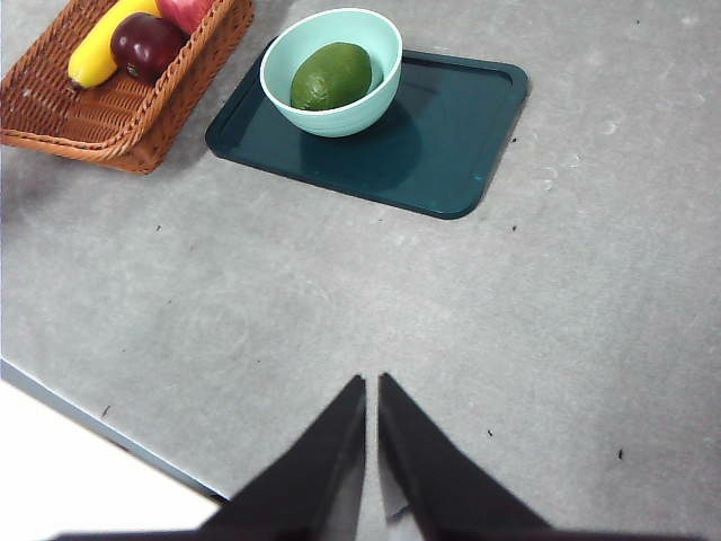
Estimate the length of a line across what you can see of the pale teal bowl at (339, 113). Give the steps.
Physical size ≈ 11.4 cm
Opposite edges: (259, 72), (400, 72)
Apparent size = 400 - 259 = 141 px
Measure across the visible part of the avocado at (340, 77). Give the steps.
Physical size ≈ 6.5 cm
Opposite edges: (293, 77), (371, 77)
Apparent size = 371 - 293 = 78 px
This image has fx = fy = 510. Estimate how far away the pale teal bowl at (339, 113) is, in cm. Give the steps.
Distance = focal length * physical size / apparent size = 510 * 11.4 / 141 = 41.2 cm
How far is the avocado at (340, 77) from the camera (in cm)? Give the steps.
Distance = focal length * physical size / apparent size = 510 * 6.5 / 78 = 42.5 cm
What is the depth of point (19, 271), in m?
0.454
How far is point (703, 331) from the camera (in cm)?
31.9
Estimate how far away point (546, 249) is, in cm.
36.6
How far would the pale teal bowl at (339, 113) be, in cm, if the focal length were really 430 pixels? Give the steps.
Distance = focal length * physical size / apparent size = 430 * 11.4 / 141 = 34.8 cm
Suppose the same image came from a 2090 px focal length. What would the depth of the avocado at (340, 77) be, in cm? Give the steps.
Distance = focal length * physical size / apparent size = 2090 * 6.5 / 78 = 174.2 cm
